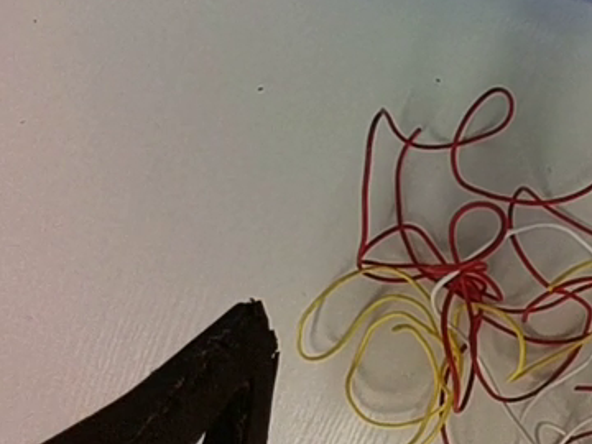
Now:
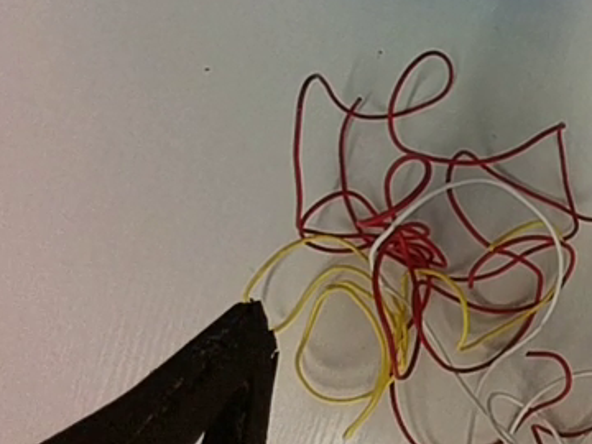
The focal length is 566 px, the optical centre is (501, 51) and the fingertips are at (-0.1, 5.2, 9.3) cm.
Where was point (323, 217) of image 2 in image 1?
[381, 249]
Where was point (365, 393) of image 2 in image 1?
[415, 420]
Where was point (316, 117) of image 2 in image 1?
[378, 149]
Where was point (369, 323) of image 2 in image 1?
[422, 351]
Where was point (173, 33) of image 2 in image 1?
[224, 48]
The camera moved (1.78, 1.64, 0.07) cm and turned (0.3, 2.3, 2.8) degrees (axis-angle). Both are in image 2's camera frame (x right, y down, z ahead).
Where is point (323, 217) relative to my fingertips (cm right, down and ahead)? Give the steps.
Match in image 1: (381, 249)
Lens distortion: large, but it mostly cancels out here
With the camera's turn undone = (381, 249) rotated by (-0.3, -2.3, -2.8) degrees = (367, 260)
Shift in x = 367 − 323 = 44 px
Pixels from centre = 367 − 501 = -134 px
Depth = (focal length × move right − pixels from centre × move ahead) / shift = (566 × 1.78 − (-134) × 0.07) / 44 = (1007.48 − (-9.38)) / 44 = 1016.86 / 44 = 23.1 cm
Right of the camera ≈ -7.8 cm
Down from the camera ≈ 7.3 cm
Offset = (right, down, depth) − fingertips = (-7.8, 7.3, 23.1) − (-0.1, 5.2, 9.3) = (-7.7, 2.1, 13.8) cm
Between the fingers? no
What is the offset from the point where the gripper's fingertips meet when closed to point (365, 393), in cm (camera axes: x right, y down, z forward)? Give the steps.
Match in image 1: (415, 420)
Lens distortion: too large to triangulate
Depth by eye ≈ 19.4 cm
Right of the camera ≈ -5.4 cm
Down from the camera ≈ 13.7 cm
Offset = (right, down, depth) − fingertips = (-5.4, 13.7, 19.4) − (-0.1, 5.2, 9.3) = (-5.3, 8.5, 10.1) cm
Between the fingers? no
